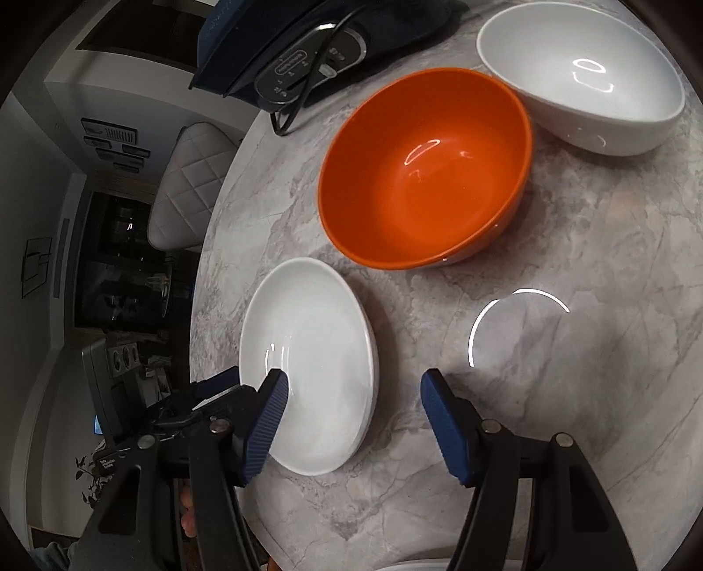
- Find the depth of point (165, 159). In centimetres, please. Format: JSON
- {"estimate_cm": 222.7}
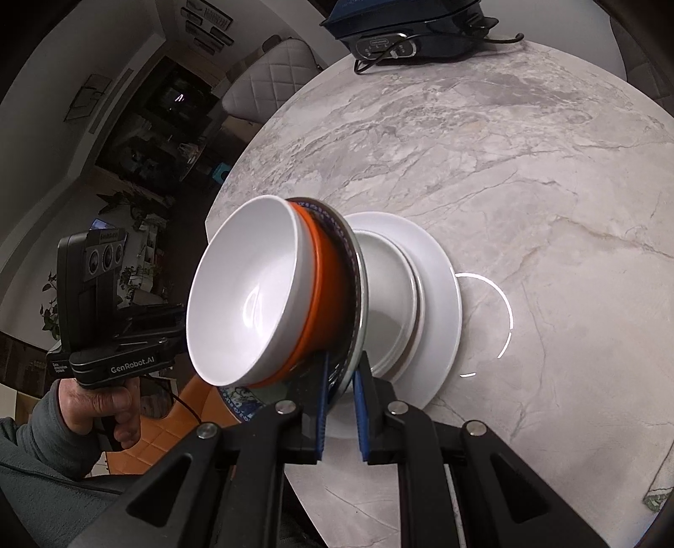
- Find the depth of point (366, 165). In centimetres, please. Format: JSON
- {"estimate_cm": 31.7}
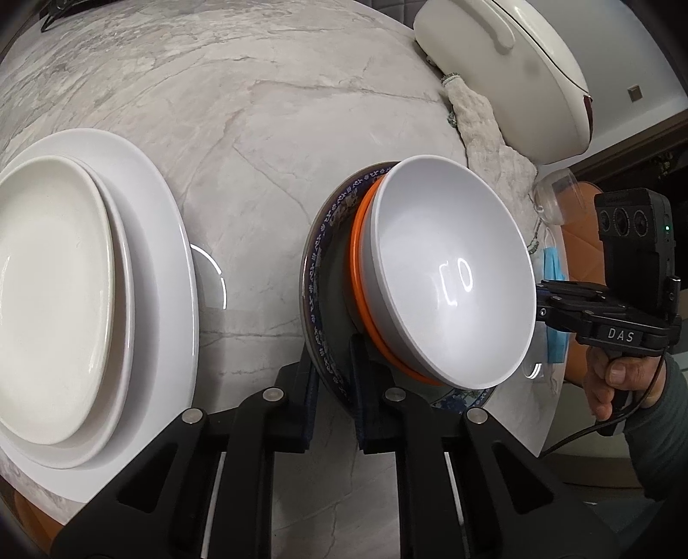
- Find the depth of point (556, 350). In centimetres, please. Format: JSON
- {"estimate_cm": 25.2}
